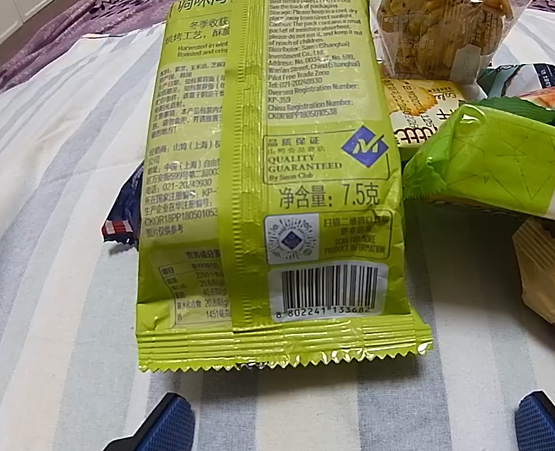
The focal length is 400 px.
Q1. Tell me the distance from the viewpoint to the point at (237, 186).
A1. roughly 9.8 cm

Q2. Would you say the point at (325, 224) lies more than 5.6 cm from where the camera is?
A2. yes

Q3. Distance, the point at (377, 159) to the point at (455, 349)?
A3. roughly 6.2 cm

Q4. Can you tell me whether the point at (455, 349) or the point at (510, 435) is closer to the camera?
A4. the point at (510, 435)

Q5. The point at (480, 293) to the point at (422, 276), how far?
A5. roughly 2.1 cm

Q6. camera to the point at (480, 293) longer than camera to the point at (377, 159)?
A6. yes

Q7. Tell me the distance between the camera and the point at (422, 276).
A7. roughly 12.5 cm

